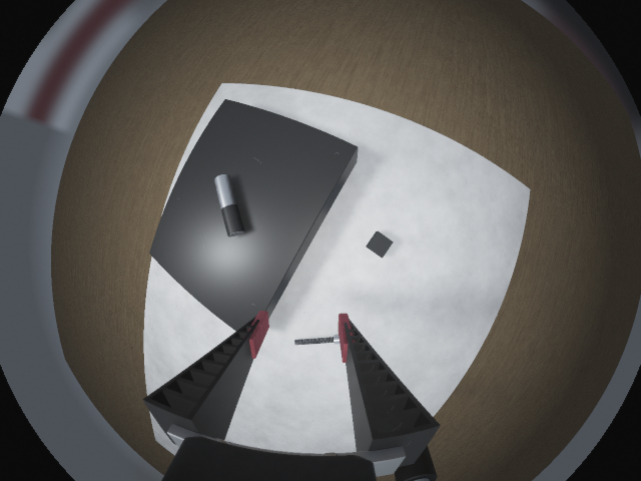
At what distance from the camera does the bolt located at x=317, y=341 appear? Roughly 23.9 cm.
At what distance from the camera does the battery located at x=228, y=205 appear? Roughly 19.9 cm.
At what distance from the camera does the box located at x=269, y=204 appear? Roughly 21.1 cm.
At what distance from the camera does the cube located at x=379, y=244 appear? Roughly 21.9 cm.
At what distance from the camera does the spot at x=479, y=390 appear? Roughly 74.6 cm.
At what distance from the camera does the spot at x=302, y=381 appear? Roughly 25.0 cm.
